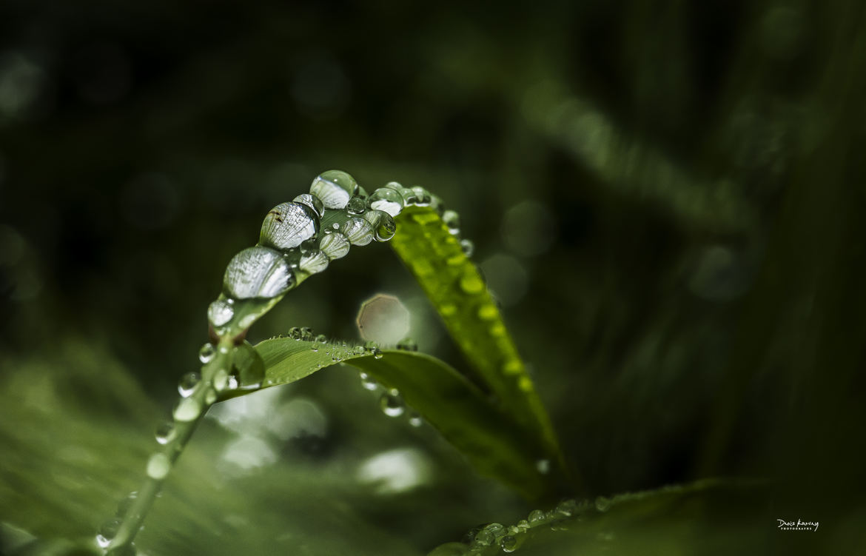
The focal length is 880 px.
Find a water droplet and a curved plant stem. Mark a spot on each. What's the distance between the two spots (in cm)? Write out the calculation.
Water droplet: pixel (257, 274), depth ≈ 5.3 cm
Curved plant stem: pixel (172, 450), depth ≈ 5.0 cm
Gap in the image plane ≈ 1.1 cm
Depth gap = 5.3 − 5.0 = 0.3 cm
Straight-line distance = √(gap in the image plane² + depth gap²) = √(1.1² + 0.3²) = 1.1 cm
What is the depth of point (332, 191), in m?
0.061
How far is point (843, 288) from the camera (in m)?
0.058
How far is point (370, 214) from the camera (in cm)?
6.0
